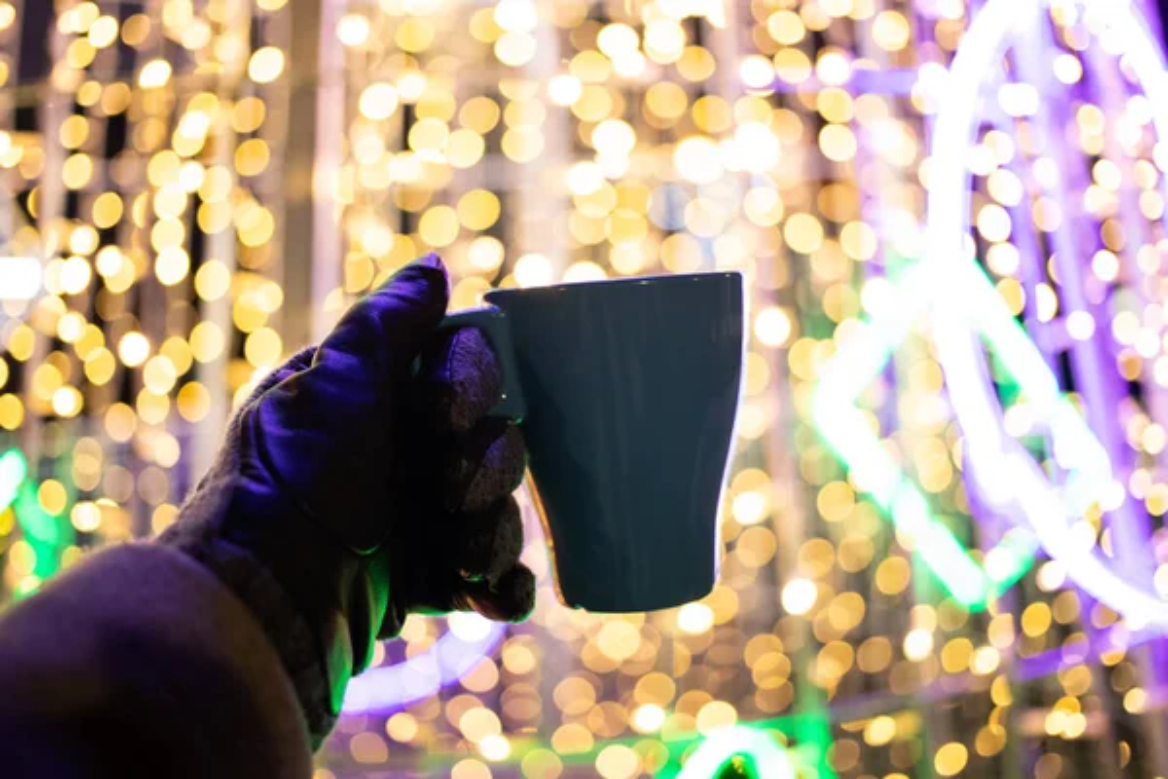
* **the knitted glove at pixel x=366, y=489 → the mug rim at pixel x=616, y=283 length:** 10.8 cm
* **lens-to-mug rim distance:** 37.5 cm
* **3D dist the glove cuff at pixel x=259, y=600 to the dark teal mug at pixel x=623, y=425:** 12.7 cm
* **the knitted glove distance from lens:** 39.1 cm
* **the glove thumb depth value:** 39.0 cm
* **the dark teal mug camera range:** 38.6 cm
* **nearest to cam (pixel x=705, y=445|the glove cuff at pixel x=259, y=600):** The glove cuff at pixel x=259, y=600
